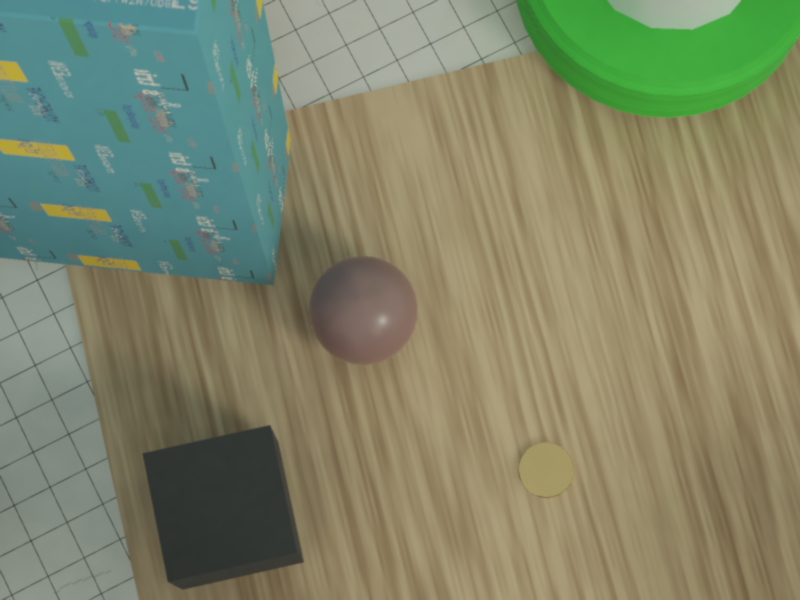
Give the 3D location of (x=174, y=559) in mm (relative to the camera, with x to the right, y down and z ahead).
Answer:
(-77, 89, 654)

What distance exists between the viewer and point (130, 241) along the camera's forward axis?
0.671 m

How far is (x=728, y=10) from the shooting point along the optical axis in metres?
0.700

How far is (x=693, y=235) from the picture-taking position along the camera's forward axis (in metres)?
0.724

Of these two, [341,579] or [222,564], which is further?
[341,579]

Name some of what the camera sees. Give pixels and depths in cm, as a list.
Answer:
- block (222, 508): 65.7 cm

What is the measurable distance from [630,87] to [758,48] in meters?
0.049

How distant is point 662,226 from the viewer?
72.4 cm

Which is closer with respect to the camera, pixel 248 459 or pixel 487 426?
pixel 248 459

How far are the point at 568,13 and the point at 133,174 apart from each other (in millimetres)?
201

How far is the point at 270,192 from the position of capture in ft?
2.196

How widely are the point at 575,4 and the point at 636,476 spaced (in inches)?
6.90

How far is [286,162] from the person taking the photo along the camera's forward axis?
2.363 ft

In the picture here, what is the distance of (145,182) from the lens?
1.933ft

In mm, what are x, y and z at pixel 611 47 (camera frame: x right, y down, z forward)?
(78, -93, 702)

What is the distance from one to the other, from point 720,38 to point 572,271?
0.102m

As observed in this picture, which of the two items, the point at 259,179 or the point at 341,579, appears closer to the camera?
the point at 259,179

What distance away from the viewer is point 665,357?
2.342 ft
